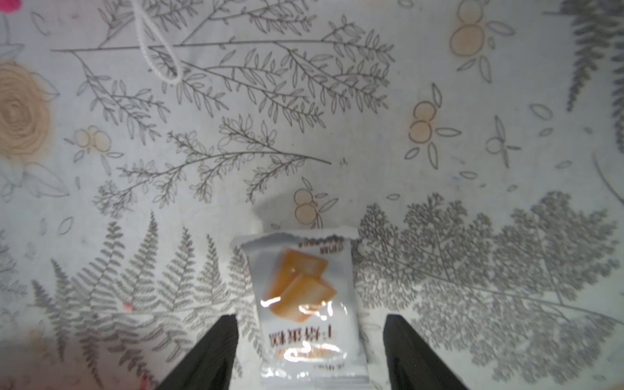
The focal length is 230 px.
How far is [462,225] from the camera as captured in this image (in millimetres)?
105

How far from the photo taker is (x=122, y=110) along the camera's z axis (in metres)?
0.109

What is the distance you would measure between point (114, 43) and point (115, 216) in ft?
0.251

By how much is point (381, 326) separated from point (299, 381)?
0.049 m

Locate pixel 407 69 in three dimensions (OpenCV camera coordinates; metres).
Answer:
(0.040, -0.048, 0.097)

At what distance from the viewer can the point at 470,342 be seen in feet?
0.372

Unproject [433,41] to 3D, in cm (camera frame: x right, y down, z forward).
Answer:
(4.9, -5.8, 9.4)

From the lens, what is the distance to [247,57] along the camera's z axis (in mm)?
100

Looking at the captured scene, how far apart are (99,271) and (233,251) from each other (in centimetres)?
7.7

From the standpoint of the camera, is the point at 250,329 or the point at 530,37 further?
the point at 250,329

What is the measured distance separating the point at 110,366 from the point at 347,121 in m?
0.185

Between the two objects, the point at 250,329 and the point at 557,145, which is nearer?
the point at 557,145

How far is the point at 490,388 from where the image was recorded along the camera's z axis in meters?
0.117

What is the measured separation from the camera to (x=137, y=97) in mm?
107

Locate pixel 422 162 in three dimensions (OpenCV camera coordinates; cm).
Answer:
(4.8, -1.3, 10.2)

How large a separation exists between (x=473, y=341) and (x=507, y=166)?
7.9 cm

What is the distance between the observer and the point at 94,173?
115mm

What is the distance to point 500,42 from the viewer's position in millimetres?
92

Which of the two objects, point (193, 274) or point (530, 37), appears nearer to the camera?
point (530, 37)

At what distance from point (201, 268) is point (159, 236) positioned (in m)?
0.026

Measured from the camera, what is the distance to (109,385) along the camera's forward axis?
136 millimetres
